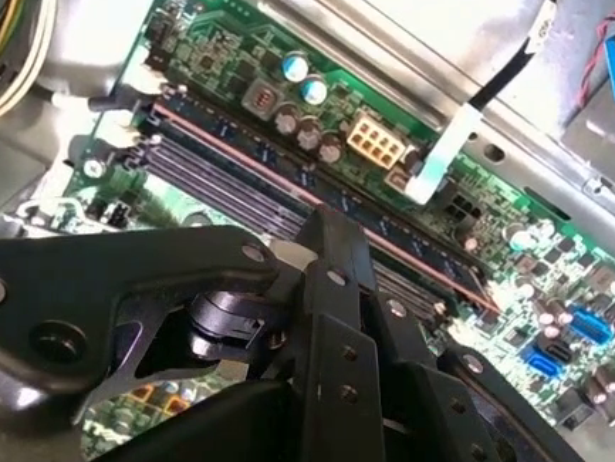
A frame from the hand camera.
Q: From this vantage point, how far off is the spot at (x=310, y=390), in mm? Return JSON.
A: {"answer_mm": 78}
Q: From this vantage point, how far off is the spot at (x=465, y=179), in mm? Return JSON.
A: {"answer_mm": 211}
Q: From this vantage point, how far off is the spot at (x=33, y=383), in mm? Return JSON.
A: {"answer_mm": 62}
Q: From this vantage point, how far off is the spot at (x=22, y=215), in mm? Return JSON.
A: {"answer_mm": 192}
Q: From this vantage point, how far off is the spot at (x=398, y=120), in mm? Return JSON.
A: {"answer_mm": 202}
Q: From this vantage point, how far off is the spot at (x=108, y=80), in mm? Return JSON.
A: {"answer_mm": 204}
